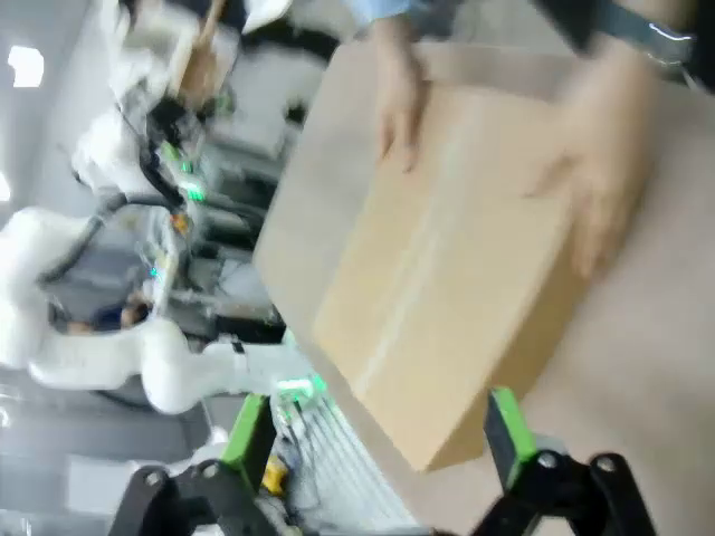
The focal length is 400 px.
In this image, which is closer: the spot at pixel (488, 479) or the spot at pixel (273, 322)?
spot at pixel (488, 479)

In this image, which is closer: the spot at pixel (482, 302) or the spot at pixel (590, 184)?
spot at pixel (590, 184)

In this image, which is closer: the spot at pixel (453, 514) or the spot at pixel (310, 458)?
spot at pixel (453, 514)

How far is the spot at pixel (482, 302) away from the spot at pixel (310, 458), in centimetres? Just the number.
72.1

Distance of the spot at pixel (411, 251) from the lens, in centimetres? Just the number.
40.7

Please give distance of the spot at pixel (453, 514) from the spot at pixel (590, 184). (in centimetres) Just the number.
39.1

